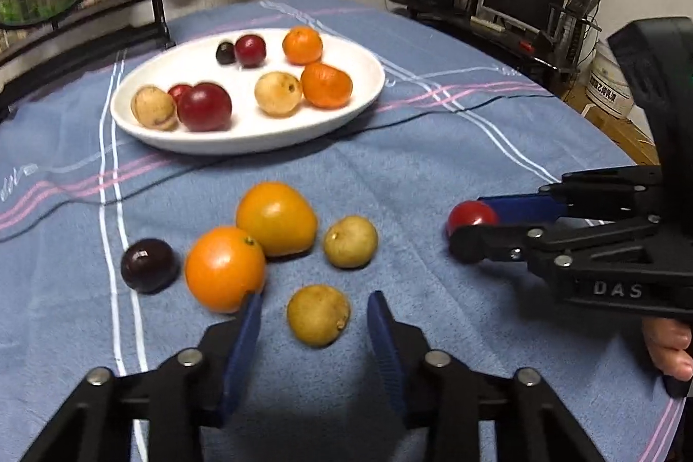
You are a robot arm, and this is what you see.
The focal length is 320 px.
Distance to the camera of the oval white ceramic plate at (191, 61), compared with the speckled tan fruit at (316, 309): farther.
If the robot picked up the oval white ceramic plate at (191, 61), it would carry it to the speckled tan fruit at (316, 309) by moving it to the right in the frame.
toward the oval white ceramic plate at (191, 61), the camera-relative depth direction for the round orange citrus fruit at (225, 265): farther
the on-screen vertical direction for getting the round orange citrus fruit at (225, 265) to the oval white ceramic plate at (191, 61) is up
